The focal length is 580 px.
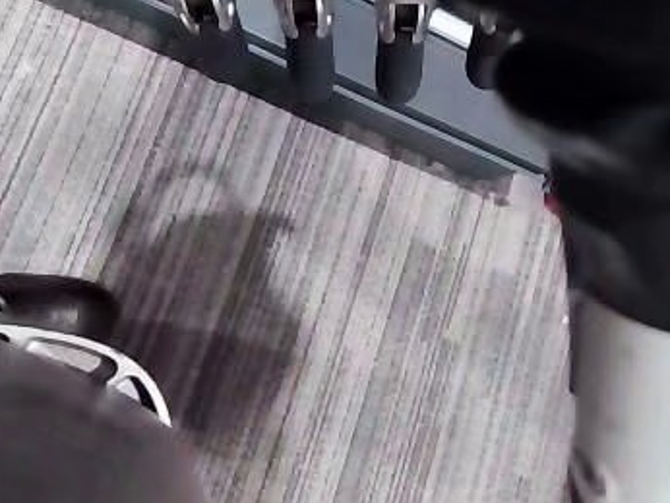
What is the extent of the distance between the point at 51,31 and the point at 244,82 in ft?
0.58

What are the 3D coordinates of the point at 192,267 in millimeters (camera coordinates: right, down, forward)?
(-134, 15, 571)

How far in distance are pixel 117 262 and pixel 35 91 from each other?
0.557ft

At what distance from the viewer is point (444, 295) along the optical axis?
2.062 feet

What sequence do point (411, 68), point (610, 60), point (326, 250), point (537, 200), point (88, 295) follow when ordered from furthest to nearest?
point (537, 200) > point (326, 250) > point (88, 295) > point (411, 68) > point (610, 60)

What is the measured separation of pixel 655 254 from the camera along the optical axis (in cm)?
6.9

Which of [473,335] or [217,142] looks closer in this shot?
[217,142]

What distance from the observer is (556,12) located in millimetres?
60

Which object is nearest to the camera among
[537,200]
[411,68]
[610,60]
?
[610,60]

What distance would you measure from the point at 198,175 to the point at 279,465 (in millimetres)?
292

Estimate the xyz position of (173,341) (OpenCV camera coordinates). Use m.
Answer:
(-0.150, 0.083, 0.564)

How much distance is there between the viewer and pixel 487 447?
630mm

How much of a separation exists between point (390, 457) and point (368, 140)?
0.33 m

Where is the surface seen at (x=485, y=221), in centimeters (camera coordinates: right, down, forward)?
(17.0, -3.4, 64.6)

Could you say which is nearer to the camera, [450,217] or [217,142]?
[217,142]

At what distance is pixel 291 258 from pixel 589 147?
0.53m

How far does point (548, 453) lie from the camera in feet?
2.12

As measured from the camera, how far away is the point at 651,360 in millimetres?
79

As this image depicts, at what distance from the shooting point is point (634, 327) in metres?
0.08

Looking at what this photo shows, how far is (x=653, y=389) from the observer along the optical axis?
0.08 m

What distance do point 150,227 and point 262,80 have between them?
181 millimetres

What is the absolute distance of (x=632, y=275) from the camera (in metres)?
0.07

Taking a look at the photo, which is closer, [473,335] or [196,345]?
[196,345]
